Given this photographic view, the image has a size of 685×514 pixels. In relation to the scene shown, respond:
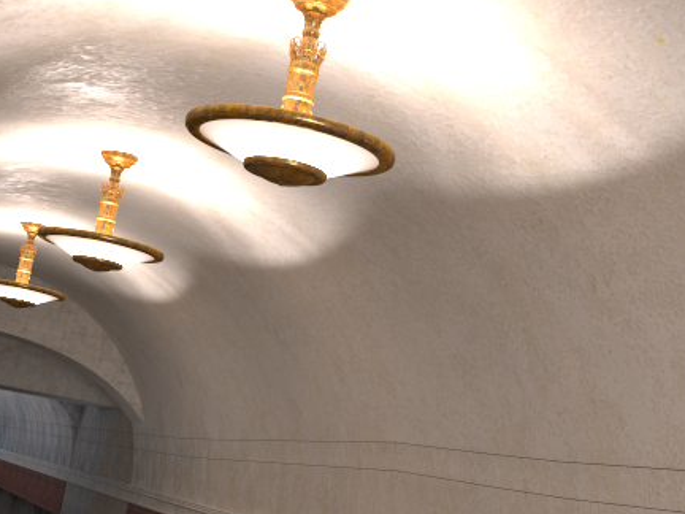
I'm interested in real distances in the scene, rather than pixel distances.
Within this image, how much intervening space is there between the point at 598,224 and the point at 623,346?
845 mm

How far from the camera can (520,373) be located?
932 cm

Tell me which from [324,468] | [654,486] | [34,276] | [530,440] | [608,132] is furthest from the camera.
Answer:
[34,276]

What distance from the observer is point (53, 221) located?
1537cm

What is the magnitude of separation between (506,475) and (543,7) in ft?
14.6

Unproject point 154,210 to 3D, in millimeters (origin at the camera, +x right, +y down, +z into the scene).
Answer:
(-1745, -432, 13144)

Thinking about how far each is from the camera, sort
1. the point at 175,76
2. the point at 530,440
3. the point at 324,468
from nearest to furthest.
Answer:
the point at 175,76 < the point at 530,440 < the point at 324,468

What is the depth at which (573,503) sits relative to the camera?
352 inches

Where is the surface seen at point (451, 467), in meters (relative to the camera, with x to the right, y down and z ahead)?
(0.83, 1.60, 10.68)

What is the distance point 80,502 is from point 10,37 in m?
19.0

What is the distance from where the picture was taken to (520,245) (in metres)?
8.47

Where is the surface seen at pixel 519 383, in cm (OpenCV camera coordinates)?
(119, 85, 938)

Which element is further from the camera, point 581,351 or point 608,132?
point 581,351

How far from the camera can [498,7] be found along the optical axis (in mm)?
6379

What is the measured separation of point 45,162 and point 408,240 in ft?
12.2

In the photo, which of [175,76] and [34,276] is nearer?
[175,76]

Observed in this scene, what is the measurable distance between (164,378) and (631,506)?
37.4ft

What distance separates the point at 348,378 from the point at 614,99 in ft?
20.3

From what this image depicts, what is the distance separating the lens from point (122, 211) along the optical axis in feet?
45.0

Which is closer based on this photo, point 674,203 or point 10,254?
point 674,203

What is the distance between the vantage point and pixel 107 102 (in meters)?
9.49

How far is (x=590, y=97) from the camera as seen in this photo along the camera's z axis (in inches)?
265

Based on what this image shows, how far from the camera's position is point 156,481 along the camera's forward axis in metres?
20.0
